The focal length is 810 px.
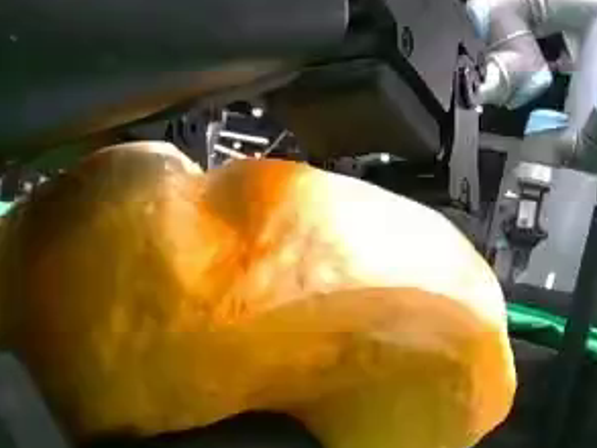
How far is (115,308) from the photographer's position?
95 millimetres

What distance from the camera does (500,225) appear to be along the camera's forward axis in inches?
56.71

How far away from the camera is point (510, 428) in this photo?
762mm

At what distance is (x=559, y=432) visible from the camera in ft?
2.44

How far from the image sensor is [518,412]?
2.504 feet

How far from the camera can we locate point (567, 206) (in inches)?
56.26

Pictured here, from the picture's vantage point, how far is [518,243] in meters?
1.45

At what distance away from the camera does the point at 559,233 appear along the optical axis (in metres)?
1.44
